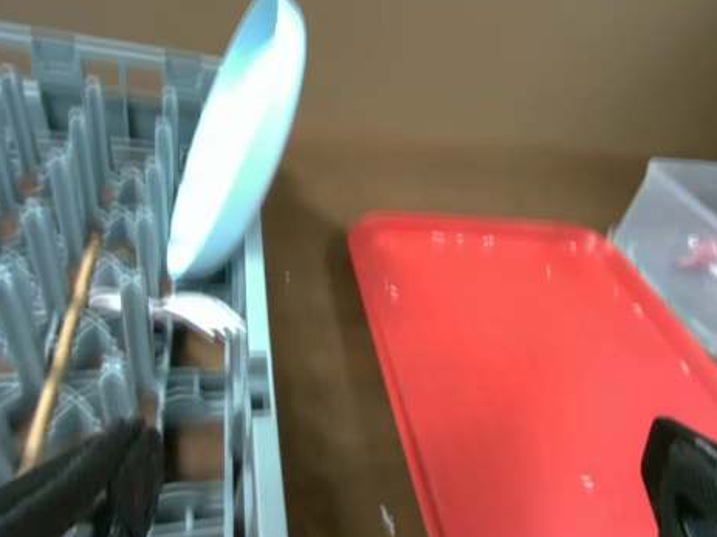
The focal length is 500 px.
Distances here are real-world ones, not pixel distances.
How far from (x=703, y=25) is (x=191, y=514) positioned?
83.7cm

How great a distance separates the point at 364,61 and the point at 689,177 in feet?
1.297

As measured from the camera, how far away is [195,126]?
45.9cm

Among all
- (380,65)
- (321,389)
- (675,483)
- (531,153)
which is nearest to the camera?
(675,483)

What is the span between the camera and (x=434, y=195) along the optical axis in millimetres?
555

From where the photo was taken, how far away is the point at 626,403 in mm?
376

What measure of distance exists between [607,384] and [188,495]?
1.027ft

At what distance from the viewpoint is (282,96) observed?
24.6cm

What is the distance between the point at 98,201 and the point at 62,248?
6.2 centimetres

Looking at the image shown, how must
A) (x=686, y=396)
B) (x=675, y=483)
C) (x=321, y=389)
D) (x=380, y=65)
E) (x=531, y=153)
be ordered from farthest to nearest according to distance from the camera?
(x=531, y=153)
(x=380, y=65)
(x=686, y=396)
(x=321, y=389)
(x=675, y=483)

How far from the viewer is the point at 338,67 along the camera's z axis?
0.596 meters

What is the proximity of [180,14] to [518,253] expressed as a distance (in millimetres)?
422

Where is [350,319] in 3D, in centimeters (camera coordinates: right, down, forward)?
(-0.5, 3.9, 39.0)

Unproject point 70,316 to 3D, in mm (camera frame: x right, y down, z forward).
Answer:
(-172, 29, 318)

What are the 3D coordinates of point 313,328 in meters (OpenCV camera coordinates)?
(-0.032, 0.044, 0.374)

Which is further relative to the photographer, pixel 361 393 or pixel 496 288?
pixel 496 288

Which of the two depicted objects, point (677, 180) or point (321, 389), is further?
point (677, 180)

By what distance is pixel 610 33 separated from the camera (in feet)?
2.093

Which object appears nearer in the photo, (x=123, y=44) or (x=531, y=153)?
(x=123, y=44)

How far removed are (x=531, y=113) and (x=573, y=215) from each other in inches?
7.72

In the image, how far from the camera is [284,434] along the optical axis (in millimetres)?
308

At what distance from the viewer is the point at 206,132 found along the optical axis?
378 millimetres

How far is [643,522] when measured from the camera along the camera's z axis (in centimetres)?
30.3
